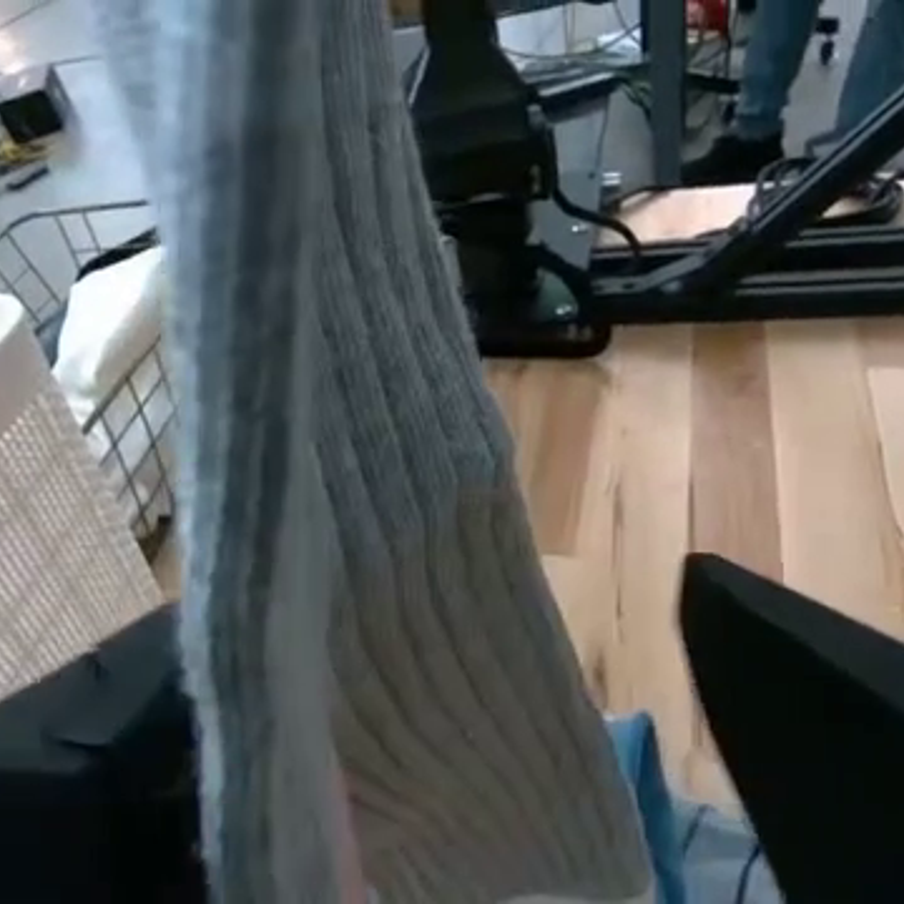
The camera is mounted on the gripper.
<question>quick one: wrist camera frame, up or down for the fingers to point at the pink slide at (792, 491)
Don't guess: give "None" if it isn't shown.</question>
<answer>None</answer>
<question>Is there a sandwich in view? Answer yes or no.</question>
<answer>no</answer>
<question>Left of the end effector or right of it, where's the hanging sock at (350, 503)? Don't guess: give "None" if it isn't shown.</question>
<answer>I'd say left.</answer>
